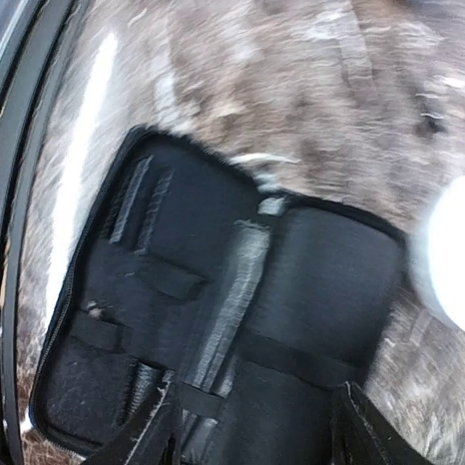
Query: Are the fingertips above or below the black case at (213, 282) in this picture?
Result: below
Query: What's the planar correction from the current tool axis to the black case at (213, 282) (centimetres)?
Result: 2.8 centimetres to the left and 3.8 centimetres down
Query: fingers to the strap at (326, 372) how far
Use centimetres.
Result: 13.1 centimetres
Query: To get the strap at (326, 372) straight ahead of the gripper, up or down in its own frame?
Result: down
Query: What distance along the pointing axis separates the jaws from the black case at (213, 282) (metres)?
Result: 0.116 metres
